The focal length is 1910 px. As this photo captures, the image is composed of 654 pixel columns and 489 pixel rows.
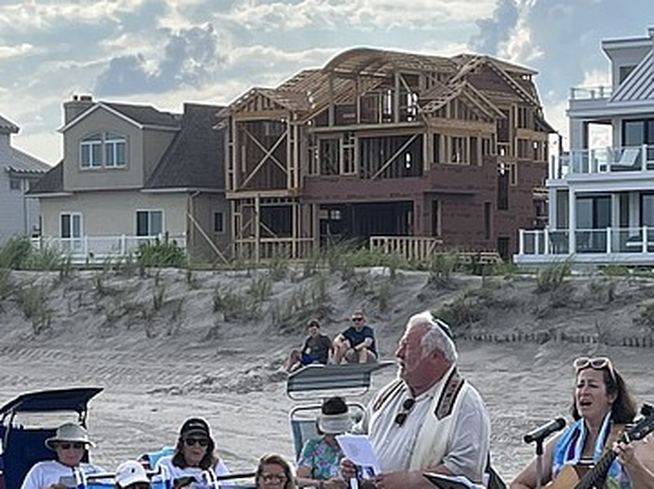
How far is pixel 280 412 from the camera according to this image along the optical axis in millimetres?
22092

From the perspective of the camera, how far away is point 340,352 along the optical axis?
24.1 metres

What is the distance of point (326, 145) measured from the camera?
186 ft

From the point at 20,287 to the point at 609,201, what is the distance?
18836mm

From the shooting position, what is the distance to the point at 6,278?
34.3 meters

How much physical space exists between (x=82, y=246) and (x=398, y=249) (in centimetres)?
869

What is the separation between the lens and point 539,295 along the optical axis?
2985 cm

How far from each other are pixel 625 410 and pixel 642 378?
1922cm

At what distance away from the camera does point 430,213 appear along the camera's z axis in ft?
177

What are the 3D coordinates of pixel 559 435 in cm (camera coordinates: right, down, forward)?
(84, 69, 687)

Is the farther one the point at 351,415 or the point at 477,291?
the point at 477,291

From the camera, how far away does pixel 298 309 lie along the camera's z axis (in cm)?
3066

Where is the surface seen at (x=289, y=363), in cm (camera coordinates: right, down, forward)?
(-49, 158, 2524)

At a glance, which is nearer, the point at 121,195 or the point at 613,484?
the point at 613,484

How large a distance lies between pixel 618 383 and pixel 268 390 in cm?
1856

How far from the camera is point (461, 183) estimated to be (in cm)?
5415

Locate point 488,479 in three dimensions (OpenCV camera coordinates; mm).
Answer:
(610, 887, 7168)

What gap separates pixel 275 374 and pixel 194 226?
3350 centimetres

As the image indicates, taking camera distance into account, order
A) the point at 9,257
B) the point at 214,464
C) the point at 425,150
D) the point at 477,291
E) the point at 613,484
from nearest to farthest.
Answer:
the point at 613,484
the point at 214,464
the point at 477,291
the point at 9,257
the point at 425,150

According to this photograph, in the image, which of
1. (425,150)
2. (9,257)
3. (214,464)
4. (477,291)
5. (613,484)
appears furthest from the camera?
(425,150)

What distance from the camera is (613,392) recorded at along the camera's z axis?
6.67 meters

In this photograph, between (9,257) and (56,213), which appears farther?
(56,213)

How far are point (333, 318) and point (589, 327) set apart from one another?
4.46 metres
